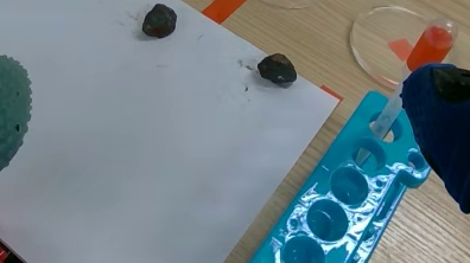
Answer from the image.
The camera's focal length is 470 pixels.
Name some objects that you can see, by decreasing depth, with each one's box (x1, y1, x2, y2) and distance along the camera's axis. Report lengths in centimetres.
- clear petri dish: [350, 6, 431, 89], 39.9 cm
- orange tape strip: [388, 38, 413, 62], 39.5 cm
- dark rock: [142, 4, 177, 38], 35.7 cm
- plastic dropper: [357, 18, 457, 165], 34.9 cm
- dark rock: [258, 53, 297, 86], 34.4 cm

